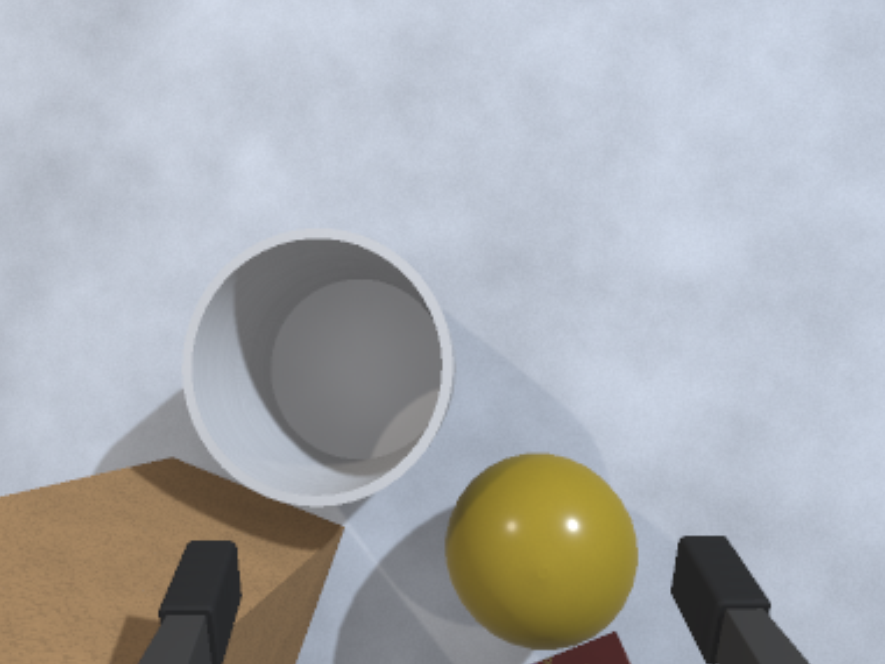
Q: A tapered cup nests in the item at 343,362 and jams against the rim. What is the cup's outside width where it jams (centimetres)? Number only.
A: 7
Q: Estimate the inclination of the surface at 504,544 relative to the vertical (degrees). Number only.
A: 64
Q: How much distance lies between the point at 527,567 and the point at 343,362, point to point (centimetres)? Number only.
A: 10
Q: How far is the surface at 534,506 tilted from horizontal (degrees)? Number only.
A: 36
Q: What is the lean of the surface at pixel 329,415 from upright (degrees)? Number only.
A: 90
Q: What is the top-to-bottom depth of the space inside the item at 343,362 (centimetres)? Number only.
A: 6
